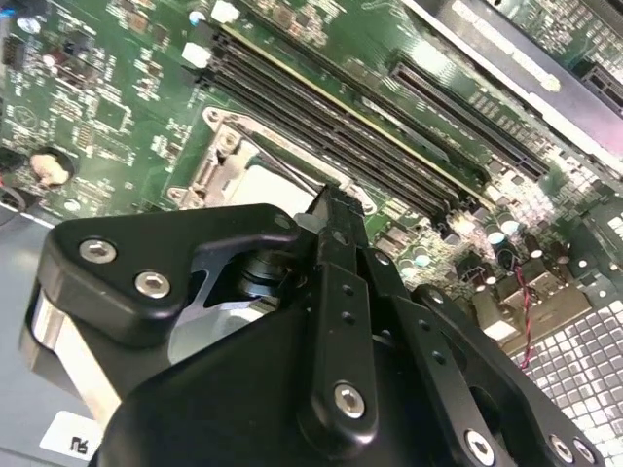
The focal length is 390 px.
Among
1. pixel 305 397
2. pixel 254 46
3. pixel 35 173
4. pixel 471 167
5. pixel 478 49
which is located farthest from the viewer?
pixel 35 173

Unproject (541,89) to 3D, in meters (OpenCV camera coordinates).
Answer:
(0.062, -0.038, 0.103)

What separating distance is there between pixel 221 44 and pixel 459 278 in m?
0.181

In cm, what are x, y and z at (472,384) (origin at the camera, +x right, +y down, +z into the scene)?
(4.2, 4.0, 9.8)

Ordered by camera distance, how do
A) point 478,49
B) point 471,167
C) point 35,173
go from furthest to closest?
point 35,173 → point 471,167 → point 478,49

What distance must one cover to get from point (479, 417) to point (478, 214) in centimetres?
13.4

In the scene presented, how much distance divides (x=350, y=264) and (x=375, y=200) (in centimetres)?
10.6

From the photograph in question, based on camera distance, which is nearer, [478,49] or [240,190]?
[478,49]

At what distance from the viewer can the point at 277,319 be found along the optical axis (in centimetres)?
8.6

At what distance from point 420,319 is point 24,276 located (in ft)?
0.723

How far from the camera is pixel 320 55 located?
0.169 metres

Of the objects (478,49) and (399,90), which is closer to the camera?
(478,49)

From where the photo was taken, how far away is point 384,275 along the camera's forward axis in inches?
4.69

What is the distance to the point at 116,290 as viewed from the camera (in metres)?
0.068

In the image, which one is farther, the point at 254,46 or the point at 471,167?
the point at 471,167

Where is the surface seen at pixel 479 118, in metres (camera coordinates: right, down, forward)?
(0.076, -0.050, 0.171)

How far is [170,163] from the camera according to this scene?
0.212 m

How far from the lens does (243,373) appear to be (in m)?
0.069

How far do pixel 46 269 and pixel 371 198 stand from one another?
16.7cm

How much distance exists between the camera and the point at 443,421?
6.8 cm

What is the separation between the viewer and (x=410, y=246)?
23.0cm

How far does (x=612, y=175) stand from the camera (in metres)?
0.116

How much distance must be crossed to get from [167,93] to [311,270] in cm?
13.1
